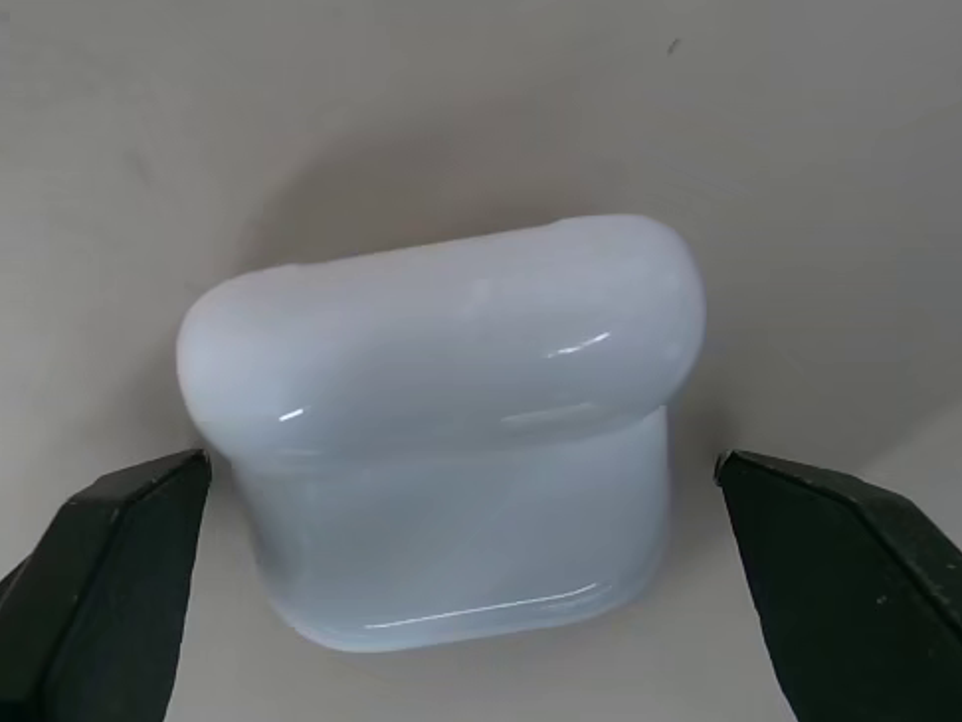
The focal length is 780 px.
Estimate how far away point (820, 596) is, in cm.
7.8
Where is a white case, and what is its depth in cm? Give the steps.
Position in the image: (442, 448)
Endpoints: (234, 476), (667, 405)
Apparent size = sqrt((667 - 234)^2 + (476 - 405)^2) = 439 px
Actual size ≈ 4.7 cm
Distance = focal length * actual size / apparent size = 780 * 4.7 / 439 = 8.4 cm
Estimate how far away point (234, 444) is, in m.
0.080
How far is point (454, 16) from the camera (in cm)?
8.0
